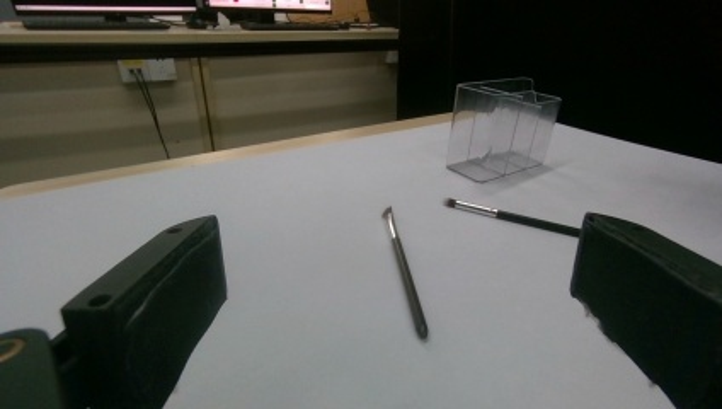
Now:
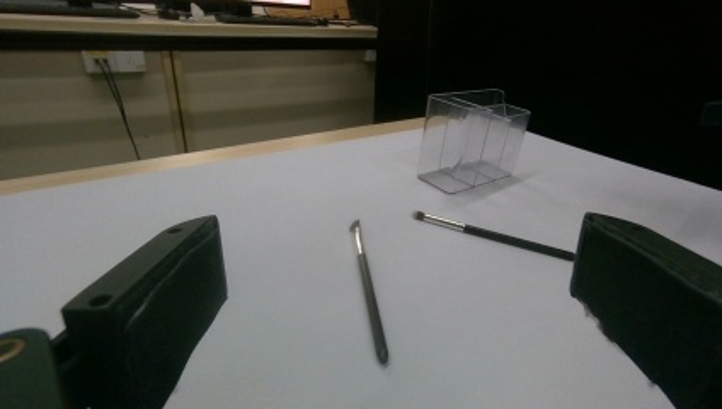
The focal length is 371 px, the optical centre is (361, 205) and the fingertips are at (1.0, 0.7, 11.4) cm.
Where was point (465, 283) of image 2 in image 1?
[501, 265]
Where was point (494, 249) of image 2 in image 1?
[528, 234]
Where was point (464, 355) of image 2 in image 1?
[503, 332]
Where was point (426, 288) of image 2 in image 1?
[462, 270]
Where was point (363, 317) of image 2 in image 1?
[399, 297]
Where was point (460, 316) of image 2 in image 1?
[498, 295]
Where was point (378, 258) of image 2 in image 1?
[412, 241]
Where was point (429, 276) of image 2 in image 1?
[464, 259]
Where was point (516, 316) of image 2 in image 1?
[555, 296]
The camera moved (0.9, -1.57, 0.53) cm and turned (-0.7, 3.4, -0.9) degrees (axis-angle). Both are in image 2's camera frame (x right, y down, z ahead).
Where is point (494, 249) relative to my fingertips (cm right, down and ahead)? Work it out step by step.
In image 1: (528, 234)
Lens distortion: small
Without the rotation = (528, 234) rotated by (0.7, -3.4, 0.9) degrees = (502, 231)
Disparity in y = 231 - 249 = -18 px
Pixels from centre = 231 - 205 = 26 px
Depth = (focal length × move down - pixels from centre × move ahead) / disparity = (371 × (-1.57) - 26 × 0.53) / (-18) = (-582.47 - 13.78) / (-18) = -596.25 / (-18) = 33.1 cm
Right of the camera = (x - centre x) × depth / focal length = (494 - 361) × 33.1 / 371 = 11.9 cm
Down from the camera = (y - centre y) × depth / focal length = (249 - 205) × 33.1 / 371 = 3.9 cm
From the fingertips = (right, down, depth) - fingertips = (11.9, 3.9, 33.1) - (1.0, 0.7, 11.4) = (10.9, 3.2, 21.7) cm
If I closed now, would that point be between the fingertips? no
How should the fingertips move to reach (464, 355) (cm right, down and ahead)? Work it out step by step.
In image 1: (503, 332)
Lens distortion: small
Without the rotation = (503, 332) rotated by (0.7, -3.4, 0.9) degrees = (476, 326)
Disparity in y = 326 - 355 = -29 px
Pixels from centre = 326 - 205 = 121 px
Depth = (focal length × move down - pixels from centre × move ahead) / disparity = (371 × (-1.57) - 121 × 0.53) / (-29) = (-582.47 - 64.13) / (-29) = -646.6 / (-29) = 22.3 cm
Right of the camera = (x - centre x) × depth / focal length = (464 - 361) × 22.3 / 371 = 6.2 cm
Down from the camera = (y - centre y) × depth / focal length = (355 - 205) × 22.3 / 371 = 9.0 cm
From the fingertips = (right, down, depth) - fingertips = (6.2, 9.0, 22.3) - (1.0, 0.7, 11.4) = (5.2, 8.3, 10.9) cm
If I closed now, would that point be between the fingertips? no
